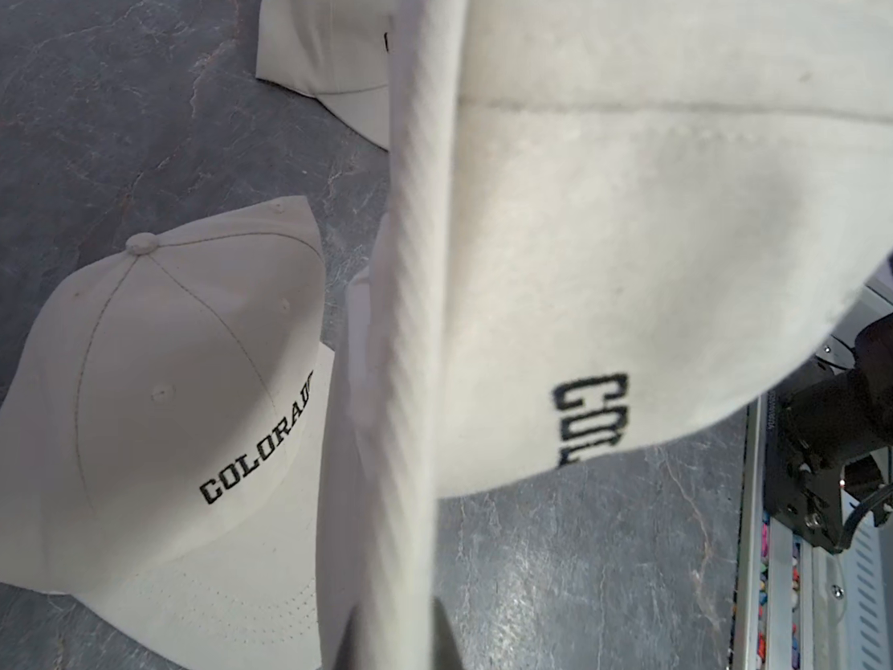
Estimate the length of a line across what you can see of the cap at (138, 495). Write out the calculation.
Real size ≈ 18.0 cm
Edges: (133, 637), (148, 234)
Size in the image = √((148 − 133)² + (637 − 234)²) = 403 px
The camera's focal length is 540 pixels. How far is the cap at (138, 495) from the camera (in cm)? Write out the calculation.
Distance = focal length × real size / size in the image = 540 × 18.0 / 403 = 24.1 cm
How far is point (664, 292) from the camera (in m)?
0.081
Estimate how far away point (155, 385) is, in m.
0.223
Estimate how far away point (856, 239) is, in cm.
8.6
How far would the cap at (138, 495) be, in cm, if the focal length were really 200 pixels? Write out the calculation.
Distance = focal length × real size / size in the image = 200 × 18.0 / 403 = 8.9 cm
